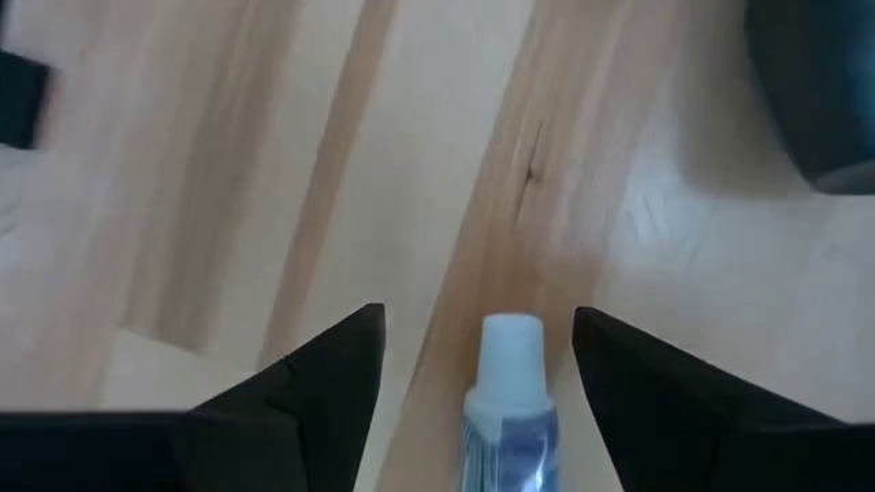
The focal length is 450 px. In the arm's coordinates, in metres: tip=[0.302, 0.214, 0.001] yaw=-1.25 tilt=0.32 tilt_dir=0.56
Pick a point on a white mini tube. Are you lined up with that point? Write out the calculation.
White mini tube: pixel (510, 397)
Spot straight below the gripper: (480, 318)
Gap right in the image ~ 0.007 m
Gap up in the image ~ -0.017 m
Image right, in the arm's axes = (cos(yaw), sin(yaw)) = (cos(-1.25), sin(-1.25)) = (0.315, -0.949)
Image up, in the arm's axes = (-sin(yaw), cos(yaw)) = (0.949, 0.315)
Move = gap right * image right + gap up * image up = 0.007 * (0.315, -0.949) + (-0.017) * (0.949, 0.315) = (-0.014, -0.012) m
Target = tip + move = (0.302, 0.214) + (-0.014, -0.012) = (0.288, 0.202) m
Length of the move = sqrt((-0.014)**2 + (-0.012)**2) = 0.018 m
Lined up (within 0.02 m)? 0.018 < 0.02, so yes
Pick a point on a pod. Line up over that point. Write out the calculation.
Pod: pixel (820, 94)
Spot straight below the gripper: (480, 318)
Gap right in the image ~ 0.069 m
Gap up in the image ~ 0.052 m
Image right, in the arm's axes = (cos(yaw), sin(yaw)) = (cos(-1.25), sin(-1.25)) = (0.315, -0.949)
Image up, in the arm's axes = (-sin(yaw), cos(yaw)) = (0.949, 0.315)
Move = gap right * image right + gap up * image up = 0.069 * (0.315, -0.949) + 0.052 * (0.949, 0.315) = (0.071, -0.049) m
Target = tip + move = (0.302, 0.214) + (0.071, -0.049) = (0.373, 0.165) m
Length of the move = sqrt(0.071**2 + (-0.049)**2) = 0.086 m
Lined up before the move (within 0.02 m)? 0.086 >= 0.02, so no
